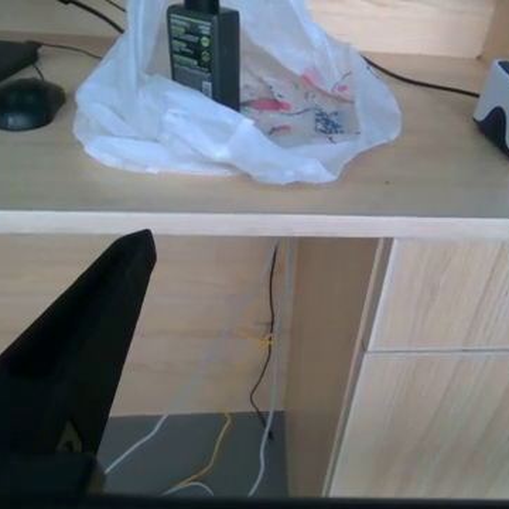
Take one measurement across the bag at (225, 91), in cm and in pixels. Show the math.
Real size ≈ 29.8 cm
Opposite edges: (78, 91), (389, 91)
Size in the image = 389 - 78 = 311 px
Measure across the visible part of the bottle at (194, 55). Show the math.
Real size ≈ 6.8 cm
Opposite edges: (170, 55), (239, 55)
Size in the image = 239 - 170 = 69 px
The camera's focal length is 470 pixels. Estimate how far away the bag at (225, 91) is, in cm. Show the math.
Distance = focal length × real size / size in the image = 470 × 29.8 / 311 = 45.0 cm
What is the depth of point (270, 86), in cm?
54.0
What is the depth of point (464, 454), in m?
0.576
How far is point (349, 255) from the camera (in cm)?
47.3
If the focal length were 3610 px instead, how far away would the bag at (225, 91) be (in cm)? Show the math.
Distance = focal length × real size / size in the image = 3610 × 29.8 / 311 = 345.9 cm
